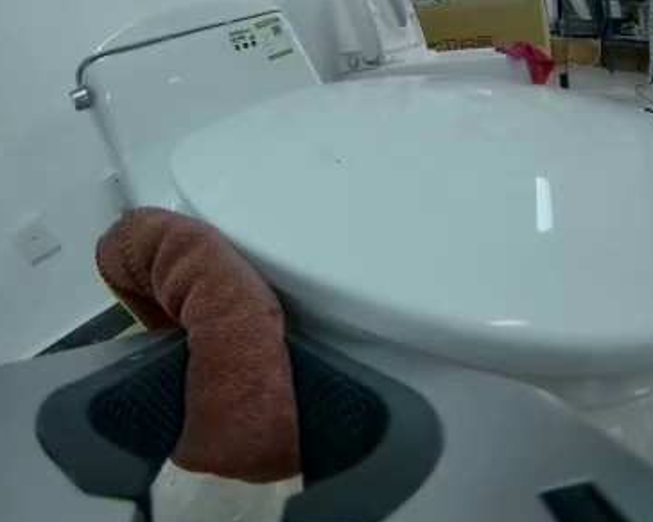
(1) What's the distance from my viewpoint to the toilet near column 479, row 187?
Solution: 110 mm
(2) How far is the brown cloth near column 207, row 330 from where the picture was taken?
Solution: 85 mm
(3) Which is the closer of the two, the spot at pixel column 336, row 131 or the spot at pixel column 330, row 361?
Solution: the spot at pixel column 330, row 361
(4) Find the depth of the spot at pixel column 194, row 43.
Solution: 281 mm
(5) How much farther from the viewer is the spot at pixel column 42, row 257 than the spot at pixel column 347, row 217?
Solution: 293 mm
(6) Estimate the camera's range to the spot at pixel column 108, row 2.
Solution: 297 mm
